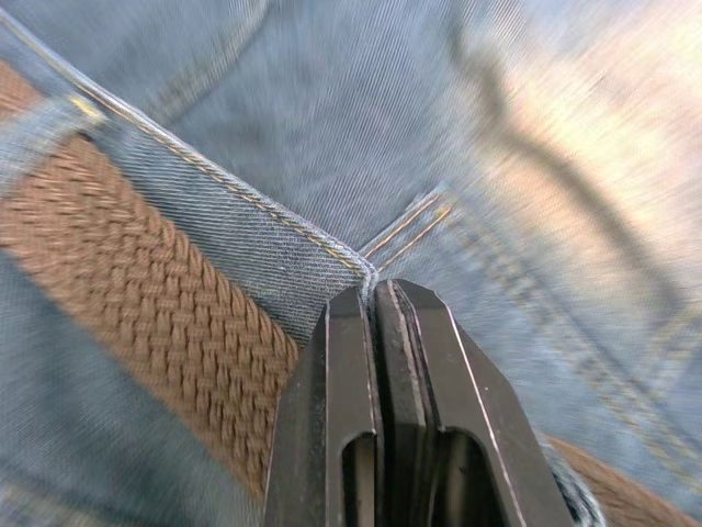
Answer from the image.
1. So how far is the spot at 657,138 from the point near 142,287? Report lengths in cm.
17.1 centimetres
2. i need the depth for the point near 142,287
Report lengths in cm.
10.6 centimetres
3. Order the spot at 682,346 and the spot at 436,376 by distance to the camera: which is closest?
the spot at 436,376
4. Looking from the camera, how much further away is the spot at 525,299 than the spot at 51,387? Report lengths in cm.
2.6 centimetres
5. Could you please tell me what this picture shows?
A dark two-fingered gripper is pinching a fold of blue denim clothing, with a brown woven belt beside it.
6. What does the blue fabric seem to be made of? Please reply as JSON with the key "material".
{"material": "denim"}
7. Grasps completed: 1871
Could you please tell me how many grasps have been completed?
1871 grasps have been completed.
